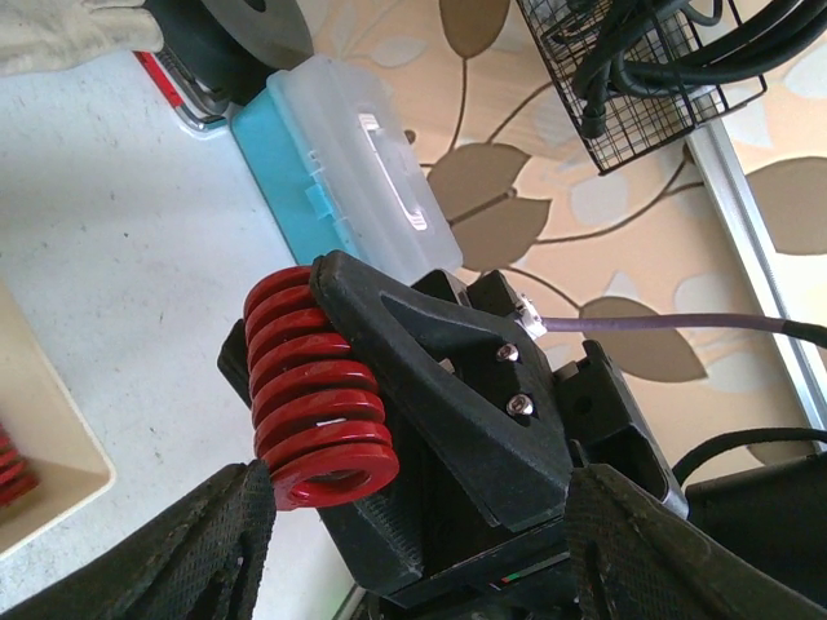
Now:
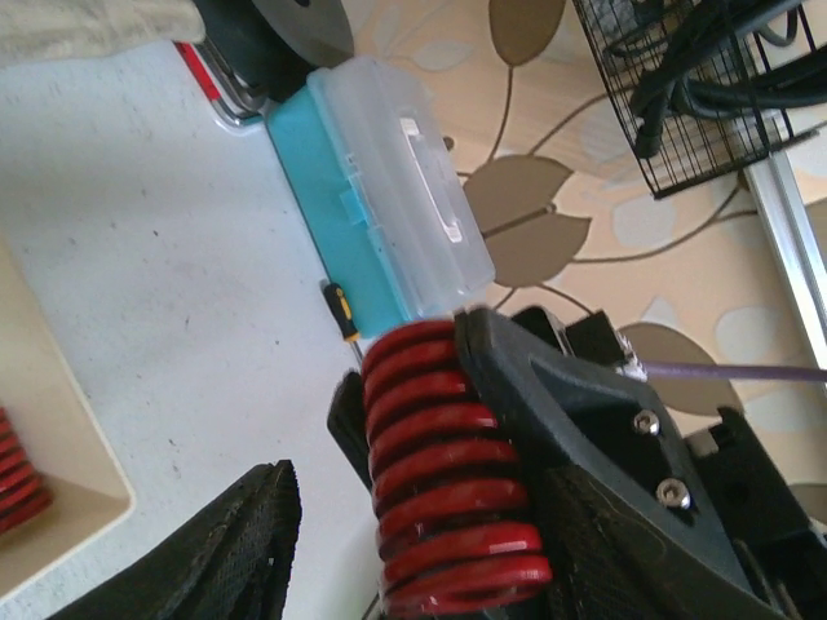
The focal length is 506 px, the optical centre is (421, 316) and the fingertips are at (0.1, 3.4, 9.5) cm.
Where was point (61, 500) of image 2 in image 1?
[46, 481]
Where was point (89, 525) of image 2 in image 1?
[72, 498]
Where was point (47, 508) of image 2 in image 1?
[32, 489]
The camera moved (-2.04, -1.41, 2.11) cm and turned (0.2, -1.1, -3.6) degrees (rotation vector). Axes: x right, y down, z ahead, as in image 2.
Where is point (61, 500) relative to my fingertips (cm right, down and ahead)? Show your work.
Match in image 1: (46, 481)
Lens distortion: small
Corrected for the turn = (46, 481) rotated by (-0.2, 1.1, 3.6) degrees = (51, 457)
Disparity in y = 457 - 500 = -43 px
Pixels from centre = 457 - 316 = 141 px
Depth = (focal length × move down - pixels from centre × move ahead) / disparity = (506 × (-1.41) - 141 × 2.11) / (-43) = (-713.46 - 297.51) / (-43) = -1010.97 / (-43) = 23.5 cm
Right of the camera ≈ -17.0 cm
Down from the camera ≈ 8.7 cm
Offset = (right, down, depth) - fingertips = (-17.0, 8.7, 23.5) - (0.1, 3.4, 9.5) = (-17.1, 5.3, 14.0) cm
Between the fingers? no
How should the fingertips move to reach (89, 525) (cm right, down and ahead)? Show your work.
Match in image 1: (72, 498)
Lens distortion: small
Corrected for the turn = (72, 498) rotated by (-0.2, 1.1, 3.6) degrees = (75, 476)
Disparity in y = 476 - 525 = -49 px
Pixels from centre = 476 - 316 = 160 px
Depth = (focal length × move down - pixels from centre × move ahead) / disparity = (506 × (-1.41) - 160 × 2.11) / (-49) = (-713.46 - 337.6) / (-49) = -1051.06 / (-49) = 21.5 cm
Right of the camera ≈ -14.4 cm
Down from the camera ≈ 9.0 cm
Offset = (right, down, depth) - fingertips = (-14.4, 9.0, 21.5) - (0.1, 3.4, 9.5) = (-14.5, 5.6, 12.0) cm
Between the fingers? no
